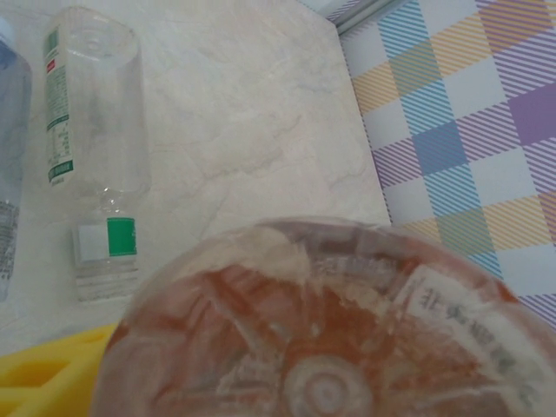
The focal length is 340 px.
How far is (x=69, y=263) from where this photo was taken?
25.1 centimetres

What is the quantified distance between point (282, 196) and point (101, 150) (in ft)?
0.872

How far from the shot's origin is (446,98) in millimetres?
669

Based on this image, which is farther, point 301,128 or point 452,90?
point 452,90

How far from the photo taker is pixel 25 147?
0.248m

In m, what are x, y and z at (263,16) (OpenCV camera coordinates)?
(-0.015, -0.306, 0.537)

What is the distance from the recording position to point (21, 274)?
0.747 feet

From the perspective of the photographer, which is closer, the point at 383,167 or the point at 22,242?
the point at 22,242

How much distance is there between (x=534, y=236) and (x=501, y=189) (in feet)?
0.321

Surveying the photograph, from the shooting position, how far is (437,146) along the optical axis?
0.686 m

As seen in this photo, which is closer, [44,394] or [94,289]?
[44,394]

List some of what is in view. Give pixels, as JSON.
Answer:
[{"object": "green band", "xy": [122, 236]}]

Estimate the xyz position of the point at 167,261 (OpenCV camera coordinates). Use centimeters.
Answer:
(-9.7, 4.7, 31.2)

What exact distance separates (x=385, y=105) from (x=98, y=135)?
65.5cm

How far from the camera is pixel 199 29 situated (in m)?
0.419

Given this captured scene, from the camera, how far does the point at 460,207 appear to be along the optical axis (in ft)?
2.194

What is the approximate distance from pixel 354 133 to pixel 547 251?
400 millimetres

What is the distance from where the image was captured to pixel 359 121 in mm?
718
